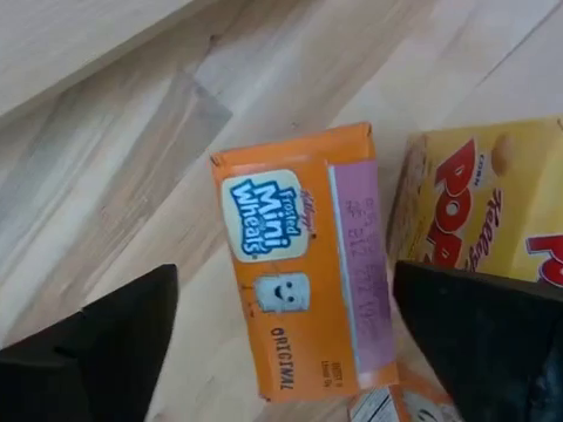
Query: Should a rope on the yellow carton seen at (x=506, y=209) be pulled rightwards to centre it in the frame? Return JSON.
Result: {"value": "no"}
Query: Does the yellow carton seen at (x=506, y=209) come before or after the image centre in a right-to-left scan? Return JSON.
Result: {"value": "before"}
